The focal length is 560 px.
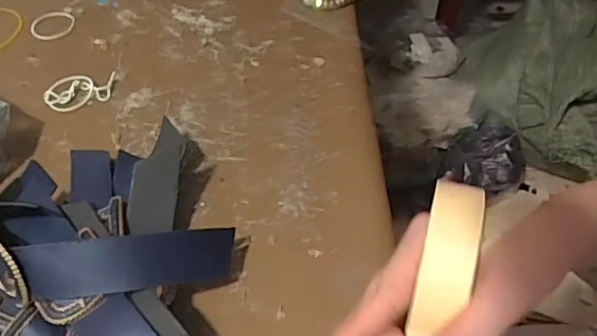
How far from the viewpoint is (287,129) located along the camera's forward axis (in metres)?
0.447

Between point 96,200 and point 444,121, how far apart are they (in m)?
0.975

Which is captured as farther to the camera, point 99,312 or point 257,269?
point 257,269

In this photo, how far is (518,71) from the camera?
1.213 meters

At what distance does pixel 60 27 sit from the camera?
524 millimetres

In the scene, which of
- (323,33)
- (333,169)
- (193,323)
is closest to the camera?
(193,323)

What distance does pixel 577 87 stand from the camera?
1.104 m

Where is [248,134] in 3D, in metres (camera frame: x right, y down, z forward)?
(-0.039, -0.027, 0.442)

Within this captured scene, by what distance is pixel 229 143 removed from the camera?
43.5 centimetres

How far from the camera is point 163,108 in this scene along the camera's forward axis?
46.0 cm

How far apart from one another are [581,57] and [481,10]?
18.95 inches

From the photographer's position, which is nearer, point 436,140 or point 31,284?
point 31,284

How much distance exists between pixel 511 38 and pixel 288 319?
3.854ft

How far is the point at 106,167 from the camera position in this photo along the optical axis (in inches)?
15.70

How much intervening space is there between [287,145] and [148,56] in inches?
6.52

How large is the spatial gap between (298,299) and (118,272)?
11.1 centimetres

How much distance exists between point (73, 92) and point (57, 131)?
41mm

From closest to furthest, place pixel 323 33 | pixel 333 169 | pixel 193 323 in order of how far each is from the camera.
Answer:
pixel 193 323
pixel 333 169
pixel 323 33

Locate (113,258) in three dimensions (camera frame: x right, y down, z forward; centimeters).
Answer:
(-10.4, 5.1, 31.4)

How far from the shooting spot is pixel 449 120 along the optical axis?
123.8 centimetres

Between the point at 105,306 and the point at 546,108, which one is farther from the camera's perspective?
the point at 546,108

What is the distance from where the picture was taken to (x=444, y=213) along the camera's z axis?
30.1 cm

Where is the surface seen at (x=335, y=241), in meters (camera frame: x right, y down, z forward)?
(0.025, 0.050, 0.381)
